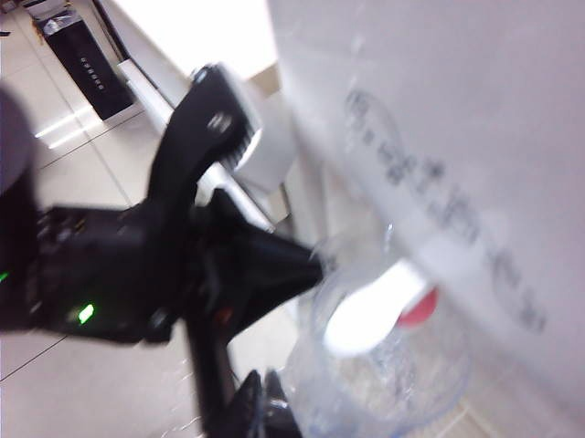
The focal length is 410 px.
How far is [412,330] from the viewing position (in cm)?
19.3

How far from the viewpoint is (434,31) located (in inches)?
3.51

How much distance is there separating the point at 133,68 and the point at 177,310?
0.571 meters

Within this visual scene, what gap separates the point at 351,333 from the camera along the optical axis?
15.1 cm

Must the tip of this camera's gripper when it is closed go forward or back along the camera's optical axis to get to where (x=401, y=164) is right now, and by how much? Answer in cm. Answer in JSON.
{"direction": "forward", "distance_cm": 3.2}

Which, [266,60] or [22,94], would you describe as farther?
[22,94]

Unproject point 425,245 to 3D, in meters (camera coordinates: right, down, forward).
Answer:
(0.044, 0.010, 0.142)

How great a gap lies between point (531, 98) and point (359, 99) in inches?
2.28

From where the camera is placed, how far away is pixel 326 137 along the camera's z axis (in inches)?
6.43

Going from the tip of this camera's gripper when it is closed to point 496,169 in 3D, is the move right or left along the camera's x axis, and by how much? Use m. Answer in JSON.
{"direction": "right", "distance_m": 0.054}

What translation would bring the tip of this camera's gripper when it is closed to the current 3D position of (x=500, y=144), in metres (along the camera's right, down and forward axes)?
(0.053, -0.053, -0.005)

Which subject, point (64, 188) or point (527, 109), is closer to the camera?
point (527, 109)

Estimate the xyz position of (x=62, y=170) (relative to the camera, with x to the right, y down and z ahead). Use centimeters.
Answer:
(-76.7, -15.5, 136.3)

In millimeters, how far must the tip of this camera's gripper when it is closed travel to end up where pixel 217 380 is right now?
86

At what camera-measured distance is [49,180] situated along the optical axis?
1.348 m

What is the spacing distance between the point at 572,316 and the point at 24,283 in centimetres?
18.4

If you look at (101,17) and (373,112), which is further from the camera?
(101,17)

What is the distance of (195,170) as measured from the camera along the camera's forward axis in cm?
15.6

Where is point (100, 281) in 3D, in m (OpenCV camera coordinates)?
(-0.082, 0.027, 0.173)

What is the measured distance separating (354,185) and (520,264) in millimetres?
73

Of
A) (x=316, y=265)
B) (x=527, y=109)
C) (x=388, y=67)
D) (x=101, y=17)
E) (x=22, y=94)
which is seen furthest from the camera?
(x=22, y=94)

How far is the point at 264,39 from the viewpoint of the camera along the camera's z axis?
1.075 feet

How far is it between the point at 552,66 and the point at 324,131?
0.098 m

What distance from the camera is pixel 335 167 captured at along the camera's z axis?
0.171 m

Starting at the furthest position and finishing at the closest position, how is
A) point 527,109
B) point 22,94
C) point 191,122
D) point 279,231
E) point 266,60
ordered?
1. point 22,94
2. point 279,231
3. point 266,60
4. point 191,122
5. point 527,109

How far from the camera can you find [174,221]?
0.179m

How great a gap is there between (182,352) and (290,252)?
839 millimetres
